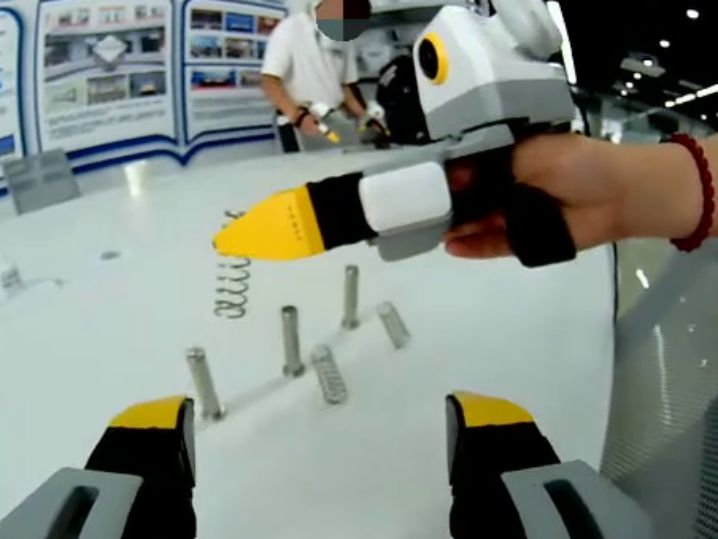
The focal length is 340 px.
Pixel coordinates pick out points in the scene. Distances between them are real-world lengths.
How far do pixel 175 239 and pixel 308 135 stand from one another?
111.1cm

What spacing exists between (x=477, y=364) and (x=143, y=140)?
2292mm

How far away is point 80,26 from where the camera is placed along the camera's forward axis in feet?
3.469

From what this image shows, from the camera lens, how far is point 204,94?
1967 millimetres

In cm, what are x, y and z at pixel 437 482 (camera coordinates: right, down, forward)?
(5.0, 12.6, 16.8)

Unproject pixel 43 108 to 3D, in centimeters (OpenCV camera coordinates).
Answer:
(-176.8, -88.7, 111.1)

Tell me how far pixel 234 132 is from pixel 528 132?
8.489 ft

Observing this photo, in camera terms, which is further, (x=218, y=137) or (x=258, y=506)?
(x=218, y=137)

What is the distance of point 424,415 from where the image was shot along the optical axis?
0.217m

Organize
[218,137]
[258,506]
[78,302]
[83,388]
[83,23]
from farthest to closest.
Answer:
[218,137]
[83,23]
[78,302]
[83,388]
[258,506]

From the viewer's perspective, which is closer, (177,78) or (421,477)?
(421,477)

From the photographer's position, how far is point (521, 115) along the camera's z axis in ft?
0.397

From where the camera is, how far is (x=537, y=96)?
12.0 cm

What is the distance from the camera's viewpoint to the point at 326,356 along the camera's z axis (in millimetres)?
257

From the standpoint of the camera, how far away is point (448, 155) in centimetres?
12.0

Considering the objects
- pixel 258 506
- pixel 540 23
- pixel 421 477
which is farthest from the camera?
pixel 421 477

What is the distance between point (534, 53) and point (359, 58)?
2.914 metres

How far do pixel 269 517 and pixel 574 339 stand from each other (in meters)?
0.304

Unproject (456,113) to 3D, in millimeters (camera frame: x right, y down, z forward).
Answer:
(50, -74, 148)

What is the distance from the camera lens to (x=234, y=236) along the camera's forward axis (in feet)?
0.418

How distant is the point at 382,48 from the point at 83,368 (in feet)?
9.778

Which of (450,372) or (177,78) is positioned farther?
(177,78)

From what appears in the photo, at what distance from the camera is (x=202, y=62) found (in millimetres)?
1852
